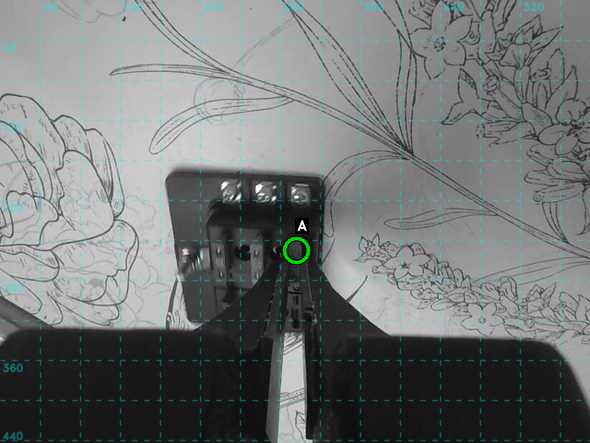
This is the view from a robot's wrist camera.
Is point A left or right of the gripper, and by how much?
0.005 meters to the right, approximately.
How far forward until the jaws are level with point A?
Still 0.006 meters.
